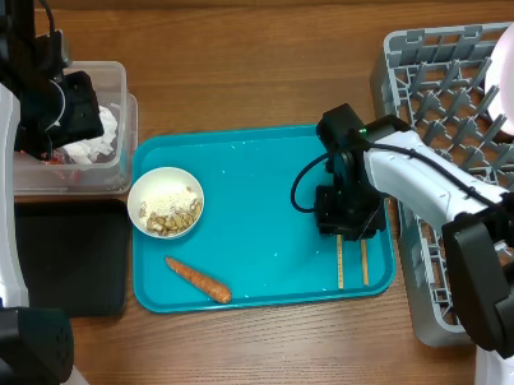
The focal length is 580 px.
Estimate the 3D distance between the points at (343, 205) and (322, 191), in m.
0.06
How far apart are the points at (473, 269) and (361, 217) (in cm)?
32.4
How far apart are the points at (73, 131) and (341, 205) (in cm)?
37.0
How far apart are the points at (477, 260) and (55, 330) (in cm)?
35.8
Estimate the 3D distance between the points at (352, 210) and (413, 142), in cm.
18.2
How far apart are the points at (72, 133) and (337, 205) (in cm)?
37.3
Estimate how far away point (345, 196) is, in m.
0.80
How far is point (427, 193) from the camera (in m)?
0.56
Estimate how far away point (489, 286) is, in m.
0.49
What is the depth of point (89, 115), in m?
0.63
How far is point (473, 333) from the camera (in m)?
0.54
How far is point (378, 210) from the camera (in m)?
0.85
